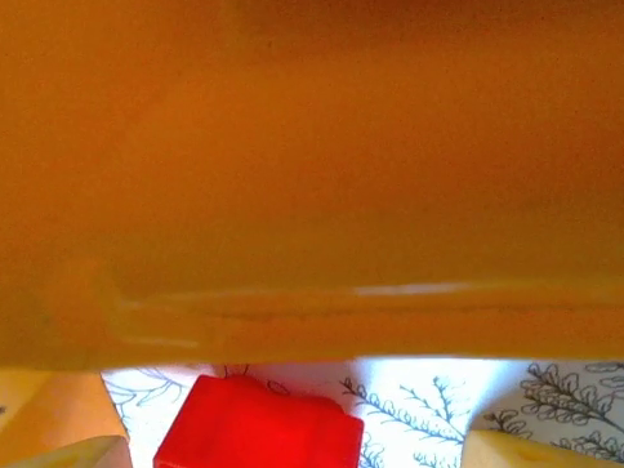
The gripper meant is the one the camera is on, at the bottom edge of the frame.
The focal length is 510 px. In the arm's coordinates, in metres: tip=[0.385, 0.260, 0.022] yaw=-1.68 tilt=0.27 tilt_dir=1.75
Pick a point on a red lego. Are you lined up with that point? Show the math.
Red lego: pixel (255, 464)
Going straight down, the gripper lands at: (296, 455)
Gap right in the image ≈ -0.003 m
Gap up in the image ≈ 0.011 m
Image right, in the arm's axes = (cos(yaw), sin(yaw)) = (cos(-1.68), sin(-1.68)) = (-0.109, -0.994)
Image up, in the arm's axes = (-sin(yaw), cos(yaw)) = (0.994, -0.109)
Move = gap right × image right + gap up × image up = -0.003 × (-0.109, -0.994) + 0.011 × (0.994, -0.109) = (0.011, 0.002) m
New position = tip + move = (0.385, 0.260) + (0.011, 0.002) = (0.396, 0.262) m
Length of the move = √(0.011² + 0.002²) = 0.011 m
Lined up (within 0.02 m)? 0.011 < 0.02, so yes
